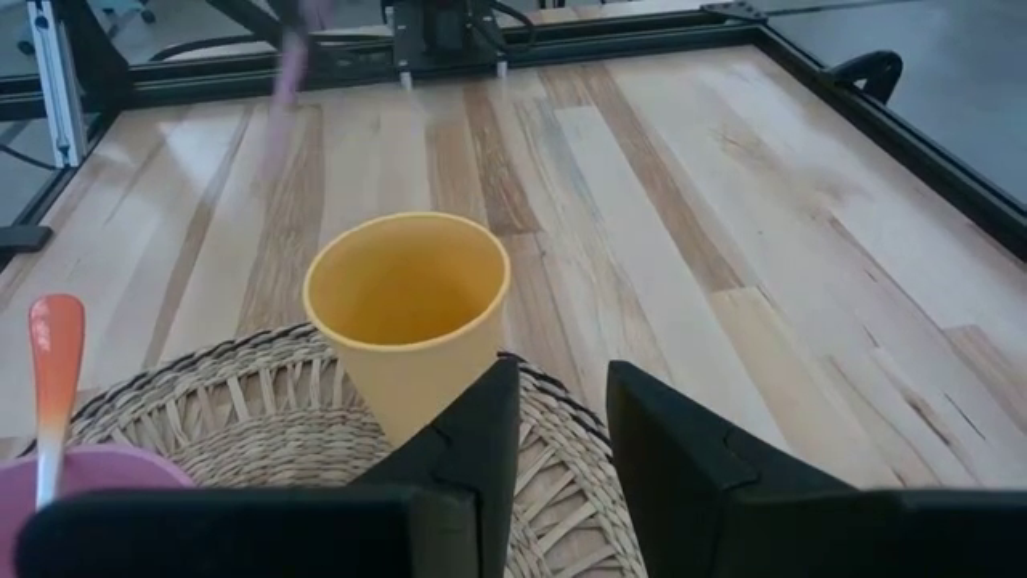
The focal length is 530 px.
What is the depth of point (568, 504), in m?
0.243
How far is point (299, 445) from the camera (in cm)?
26.7
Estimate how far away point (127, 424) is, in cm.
28.1
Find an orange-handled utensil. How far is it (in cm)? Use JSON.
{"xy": [58, 312], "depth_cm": 20.0}
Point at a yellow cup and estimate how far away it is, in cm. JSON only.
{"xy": [408, 280], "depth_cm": 23.9}
